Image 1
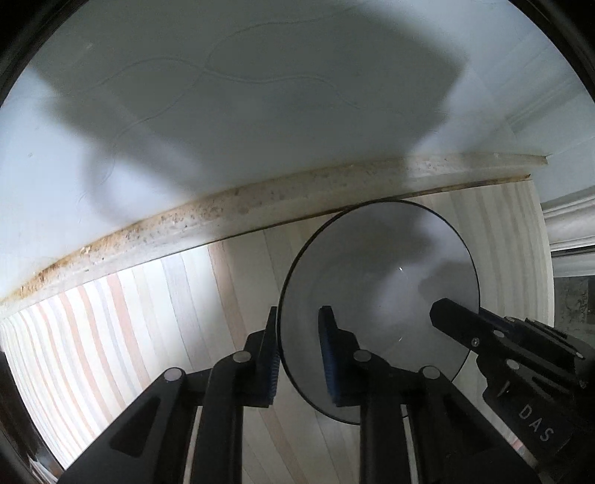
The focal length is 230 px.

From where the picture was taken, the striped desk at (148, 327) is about 0.136m away.
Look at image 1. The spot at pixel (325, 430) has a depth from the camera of 0.140m.
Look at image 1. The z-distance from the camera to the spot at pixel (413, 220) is 0.123m.
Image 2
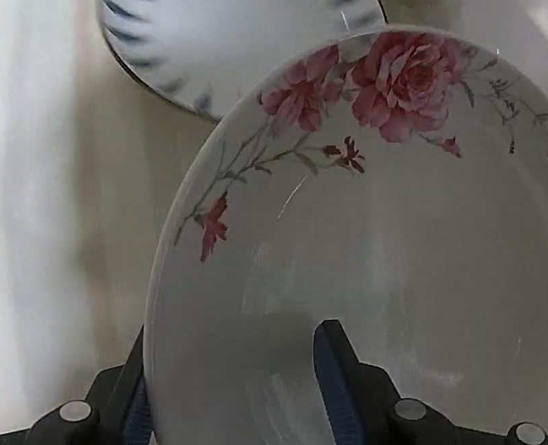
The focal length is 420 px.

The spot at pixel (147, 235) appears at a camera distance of 0.218m.
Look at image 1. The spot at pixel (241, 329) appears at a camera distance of 0.144m.
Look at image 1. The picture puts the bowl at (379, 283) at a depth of 0.138m.
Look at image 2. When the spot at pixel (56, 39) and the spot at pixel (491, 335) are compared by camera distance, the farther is the spot at pixel (56, 39).
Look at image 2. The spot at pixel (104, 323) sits 0.200m from the camera.
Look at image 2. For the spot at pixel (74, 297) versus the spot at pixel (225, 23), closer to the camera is the spot at pixel (74, 297).
